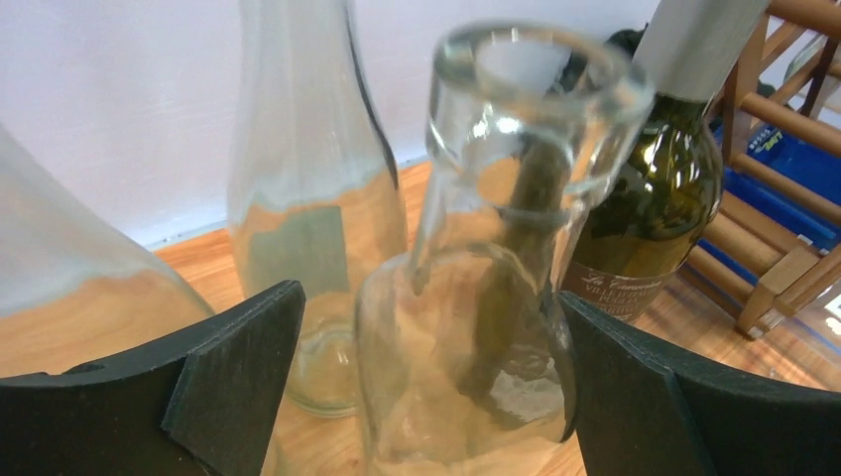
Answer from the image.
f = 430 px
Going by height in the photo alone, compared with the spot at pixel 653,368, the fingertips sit higher.
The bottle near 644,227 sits 8.1 cm from the gripper's fingertips.
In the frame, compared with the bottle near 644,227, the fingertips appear lower.
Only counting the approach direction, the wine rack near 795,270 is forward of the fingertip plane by 2.1 cm.
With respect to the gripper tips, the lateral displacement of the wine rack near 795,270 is 14.7 cm to the right.
